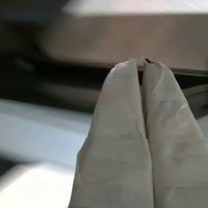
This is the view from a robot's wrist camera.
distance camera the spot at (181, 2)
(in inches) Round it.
The spot at (181, 2) has a depth from the camera of 17 inches.
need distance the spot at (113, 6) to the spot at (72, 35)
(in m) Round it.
Measured in 3D, the distance from the spot at (113, 6) to the spot at (72, 35) is 0.08 meters.
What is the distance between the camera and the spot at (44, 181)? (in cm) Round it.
The estimated depth of the spot at (44, 181) from the camera is 62 centimeters.
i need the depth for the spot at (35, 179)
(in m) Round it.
The estimated depth of the spot at (35, 179) from the camera is 0.64 meters.
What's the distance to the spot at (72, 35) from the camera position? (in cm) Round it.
The depth of the spot at (72, 35) is 53 centimeters.
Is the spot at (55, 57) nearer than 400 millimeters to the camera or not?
No
